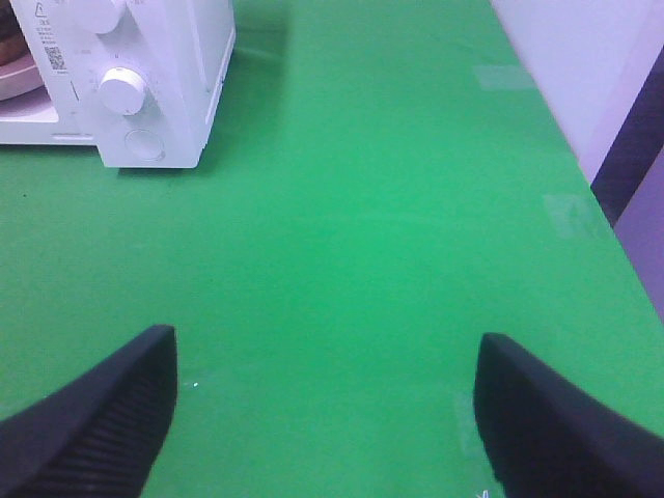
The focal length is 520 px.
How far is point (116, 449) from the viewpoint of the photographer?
0.081 m

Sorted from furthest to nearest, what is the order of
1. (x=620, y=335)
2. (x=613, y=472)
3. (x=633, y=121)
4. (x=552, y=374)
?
(x=633, y=121)
(x=620, y=335)
(x=552, y=374)
(x=613, y=472)

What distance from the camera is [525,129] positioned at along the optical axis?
1.912 ft

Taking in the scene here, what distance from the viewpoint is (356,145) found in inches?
22.01

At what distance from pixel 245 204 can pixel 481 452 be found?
293 millimetres

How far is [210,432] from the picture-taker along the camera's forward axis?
35.1cm

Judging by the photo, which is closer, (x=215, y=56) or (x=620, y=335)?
(x=620, y=335)

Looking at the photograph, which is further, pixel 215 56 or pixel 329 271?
pixel 215 56

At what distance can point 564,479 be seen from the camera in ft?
0.294

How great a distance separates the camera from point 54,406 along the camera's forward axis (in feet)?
0.254

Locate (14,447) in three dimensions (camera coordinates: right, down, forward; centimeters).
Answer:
(-4.0, 2.7, 6.5)

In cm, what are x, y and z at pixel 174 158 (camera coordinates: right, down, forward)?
(-15.3, -6.9, 50.3)

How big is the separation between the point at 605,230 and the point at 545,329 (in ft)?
0.447

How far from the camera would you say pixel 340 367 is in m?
0.382

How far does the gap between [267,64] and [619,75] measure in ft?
1.320

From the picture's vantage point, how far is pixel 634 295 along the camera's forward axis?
43.0 cm

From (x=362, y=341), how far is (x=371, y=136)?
257 mm

